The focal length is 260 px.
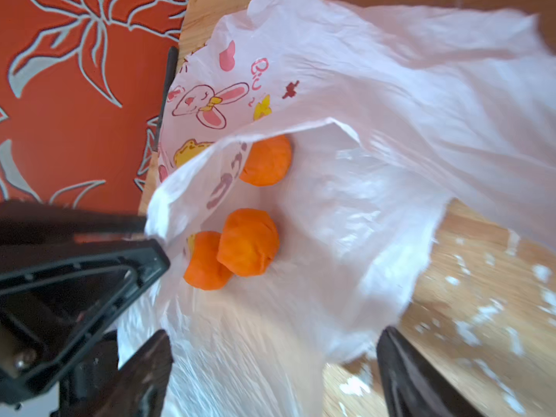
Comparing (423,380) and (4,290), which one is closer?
(423,380)

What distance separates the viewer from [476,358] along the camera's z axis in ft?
0.641

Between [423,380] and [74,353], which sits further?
[74,353]

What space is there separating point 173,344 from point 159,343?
0.407m

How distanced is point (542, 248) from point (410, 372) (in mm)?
175

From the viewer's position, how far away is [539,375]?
17.4 cm

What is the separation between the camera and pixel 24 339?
12.0 centimetres

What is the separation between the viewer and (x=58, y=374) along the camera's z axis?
0.133 metres

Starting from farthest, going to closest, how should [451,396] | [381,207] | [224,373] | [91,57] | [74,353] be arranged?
[91,57], [224,373], [381,207], [74,353], [451,396]

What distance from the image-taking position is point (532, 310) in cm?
17.9

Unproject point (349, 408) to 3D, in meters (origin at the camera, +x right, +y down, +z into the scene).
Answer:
(0.067, 0.173, 0.252)

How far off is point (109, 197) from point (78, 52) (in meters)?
0.290

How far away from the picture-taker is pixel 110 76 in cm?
55.5

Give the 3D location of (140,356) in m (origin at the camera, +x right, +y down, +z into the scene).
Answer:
(-0.041, 0.041, 0.080)

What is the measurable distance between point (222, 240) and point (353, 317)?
161 mm

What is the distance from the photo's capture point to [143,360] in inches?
3.11

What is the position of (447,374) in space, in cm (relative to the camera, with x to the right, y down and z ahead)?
(13.0, 11.8, 20.6)

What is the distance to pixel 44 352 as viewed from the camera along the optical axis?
0.410 ft

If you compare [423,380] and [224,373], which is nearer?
[423,380]

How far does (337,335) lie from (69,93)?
64.1cm

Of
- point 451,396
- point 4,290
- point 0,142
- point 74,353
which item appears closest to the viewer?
point 451,396

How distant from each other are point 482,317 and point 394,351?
161mm

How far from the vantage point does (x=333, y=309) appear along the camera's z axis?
0.269m
